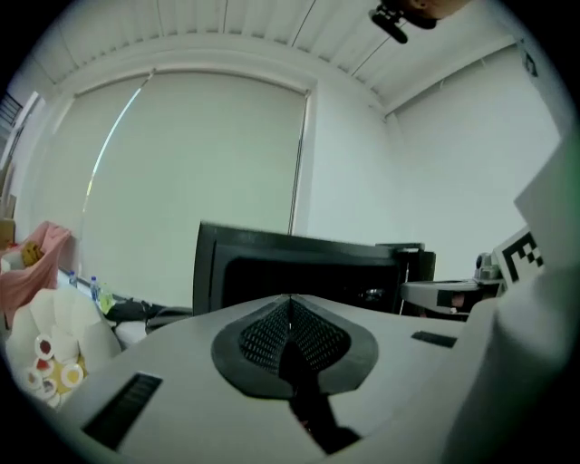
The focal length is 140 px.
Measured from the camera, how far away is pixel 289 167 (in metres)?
1.000

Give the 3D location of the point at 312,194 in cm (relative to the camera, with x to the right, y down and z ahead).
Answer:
(13.6, -21.7, 80.5)

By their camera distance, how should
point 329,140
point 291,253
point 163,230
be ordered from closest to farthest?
point 291,253 < point 163,230 < point 329,140

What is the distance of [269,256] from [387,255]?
21.4cm

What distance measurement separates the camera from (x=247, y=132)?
2.930ft

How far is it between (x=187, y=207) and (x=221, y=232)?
33.94 inches

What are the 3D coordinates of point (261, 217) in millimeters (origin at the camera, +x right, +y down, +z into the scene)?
(-193, -84, 921)

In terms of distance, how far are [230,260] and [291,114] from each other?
4.599ft

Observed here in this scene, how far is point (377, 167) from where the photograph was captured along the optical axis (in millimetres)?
1069

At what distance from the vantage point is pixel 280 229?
0.966 m

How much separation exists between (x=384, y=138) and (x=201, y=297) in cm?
191.2

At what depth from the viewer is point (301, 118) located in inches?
41.65

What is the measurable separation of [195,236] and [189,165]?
0.489 meters

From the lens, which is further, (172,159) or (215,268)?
(172,159)

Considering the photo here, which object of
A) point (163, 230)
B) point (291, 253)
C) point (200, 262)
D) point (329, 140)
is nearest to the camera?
point (200, 262)

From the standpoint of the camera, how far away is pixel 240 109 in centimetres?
87.2

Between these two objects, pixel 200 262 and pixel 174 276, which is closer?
pixel 200 262

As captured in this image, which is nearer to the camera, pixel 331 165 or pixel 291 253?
pixel 291 253

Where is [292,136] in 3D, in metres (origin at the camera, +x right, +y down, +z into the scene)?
(0.021, -0.789, 1.017)

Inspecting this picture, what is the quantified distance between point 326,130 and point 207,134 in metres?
0.883

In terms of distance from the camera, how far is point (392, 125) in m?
1.230

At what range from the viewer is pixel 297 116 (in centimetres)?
104.6

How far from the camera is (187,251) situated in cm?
75.1
